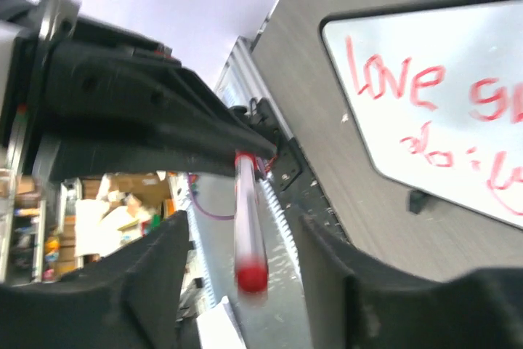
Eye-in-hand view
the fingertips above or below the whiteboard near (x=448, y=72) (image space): below
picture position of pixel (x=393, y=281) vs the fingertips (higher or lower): lower
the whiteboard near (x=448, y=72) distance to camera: 0.218 m
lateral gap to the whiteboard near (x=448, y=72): 0.144 m right
